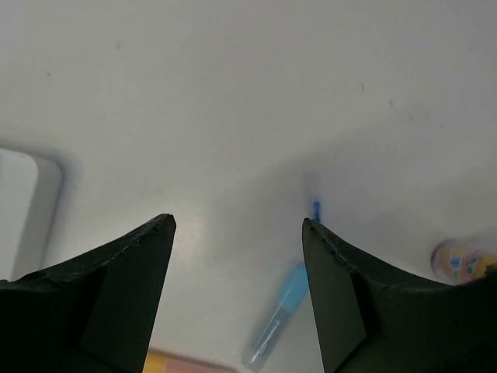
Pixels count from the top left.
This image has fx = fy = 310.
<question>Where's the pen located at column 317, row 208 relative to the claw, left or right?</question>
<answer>right</answer>
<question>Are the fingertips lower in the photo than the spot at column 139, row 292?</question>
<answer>no</answer>
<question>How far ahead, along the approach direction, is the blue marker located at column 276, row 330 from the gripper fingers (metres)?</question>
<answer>0.006 m</answer>
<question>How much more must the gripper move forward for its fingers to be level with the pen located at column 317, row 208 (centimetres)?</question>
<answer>11.8 cm</answer>
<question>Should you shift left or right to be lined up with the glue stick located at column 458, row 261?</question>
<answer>right</answer>
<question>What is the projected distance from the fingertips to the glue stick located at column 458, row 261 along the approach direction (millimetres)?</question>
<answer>57 mm</answer>
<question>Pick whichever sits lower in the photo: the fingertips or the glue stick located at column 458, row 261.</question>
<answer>the glue stick located at column 458, row 261</answer>
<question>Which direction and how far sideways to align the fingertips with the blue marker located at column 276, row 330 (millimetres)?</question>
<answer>right by 35 mm</answer>
